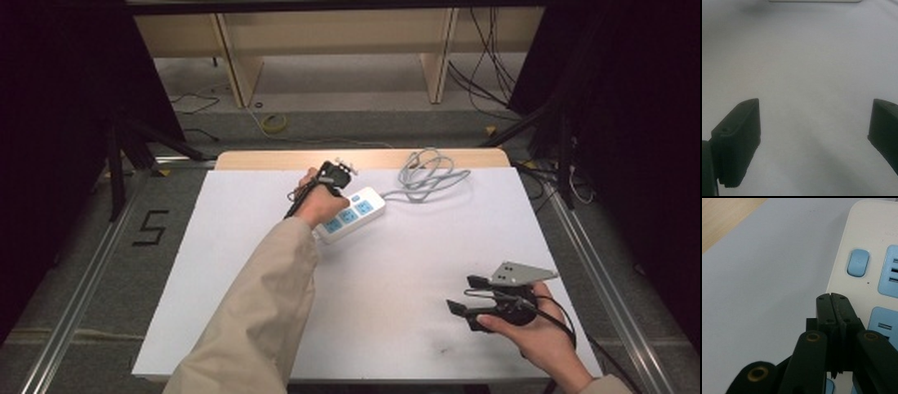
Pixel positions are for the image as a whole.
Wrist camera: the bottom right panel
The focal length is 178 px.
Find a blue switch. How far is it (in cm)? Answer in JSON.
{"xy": [858, 263], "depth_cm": 11.7}
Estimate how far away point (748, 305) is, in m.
0.161
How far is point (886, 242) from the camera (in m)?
0.117
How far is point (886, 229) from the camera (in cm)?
11.9
